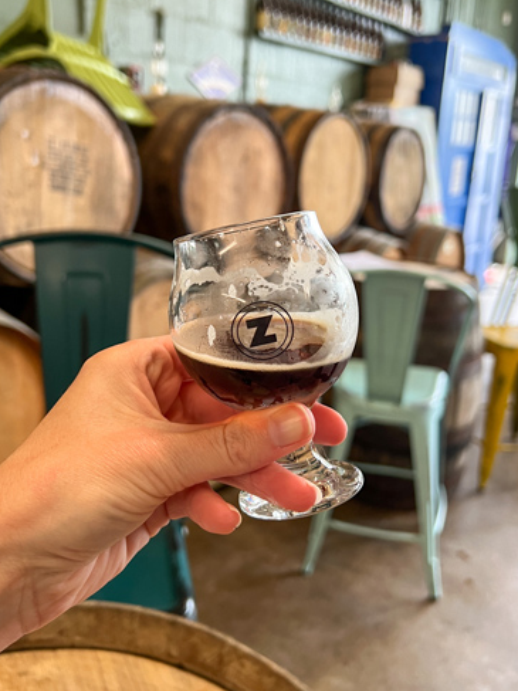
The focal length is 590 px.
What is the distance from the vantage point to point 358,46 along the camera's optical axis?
4.66 m

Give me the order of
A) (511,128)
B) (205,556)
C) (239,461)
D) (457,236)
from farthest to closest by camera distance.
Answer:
(511,128) > (457,236) > (205,556) > (239,461)

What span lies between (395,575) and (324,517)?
1.14ft

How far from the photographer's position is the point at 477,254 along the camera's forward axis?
6.79 metres

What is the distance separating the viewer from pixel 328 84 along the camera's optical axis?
4.55 metres

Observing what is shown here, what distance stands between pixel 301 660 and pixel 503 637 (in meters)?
0.62

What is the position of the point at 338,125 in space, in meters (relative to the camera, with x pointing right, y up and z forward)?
(0.38, 1.05, 2.76)

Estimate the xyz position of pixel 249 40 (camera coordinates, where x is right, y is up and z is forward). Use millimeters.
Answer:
(-64, 1939, 3656)

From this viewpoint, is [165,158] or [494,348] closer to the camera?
[165,158]

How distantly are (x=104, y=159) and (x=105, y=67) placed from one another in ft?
1.66

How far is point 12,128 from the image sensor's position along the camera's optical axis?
1501 millimetres

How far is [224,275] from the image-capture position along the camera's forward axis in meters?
0.58

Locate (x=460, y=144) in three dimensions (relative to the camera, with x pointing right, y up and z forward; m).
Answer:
(2.04, 2.04, 5.86)

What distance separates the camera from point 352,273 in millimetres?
1920

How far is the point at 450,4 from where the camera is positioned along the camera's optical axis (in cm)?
588

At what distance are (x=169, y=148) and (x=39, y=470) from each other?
163cm

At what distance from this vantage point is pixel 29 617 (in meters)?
0.65

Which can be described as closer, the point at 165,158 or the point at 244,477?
the point at 244,477

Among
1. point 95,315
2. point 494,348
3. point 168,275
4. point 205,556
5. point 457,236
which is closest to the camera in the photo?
point 95,315

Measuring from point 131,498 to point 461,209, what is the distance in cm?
621

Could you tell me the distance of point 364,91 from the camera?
502cm

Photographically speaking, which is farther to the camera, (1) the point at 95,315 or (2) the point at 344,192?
(2) the point at 344,192

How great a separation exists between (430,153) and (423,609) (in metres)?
4.23
